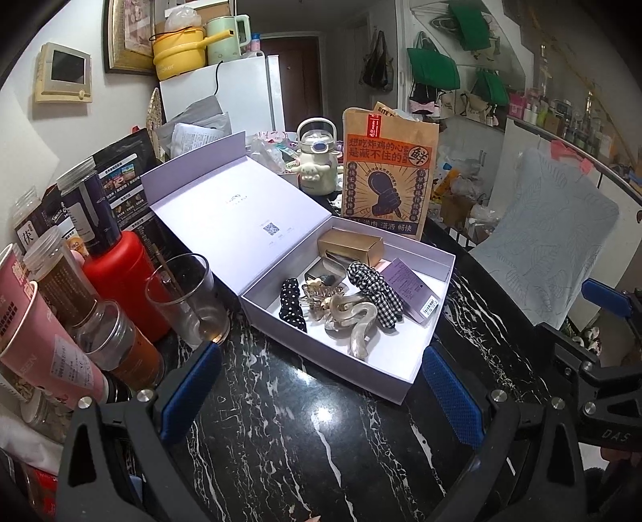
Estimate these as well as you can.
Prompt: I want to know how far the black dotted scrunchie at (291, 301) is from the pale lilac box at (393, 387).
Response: 17 centimeters

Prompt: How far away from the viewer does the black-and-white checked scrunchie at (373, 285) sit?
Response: 30 centimeters

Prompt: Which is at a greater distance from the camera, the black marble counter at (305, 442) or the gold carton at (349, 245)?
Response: the gold carton

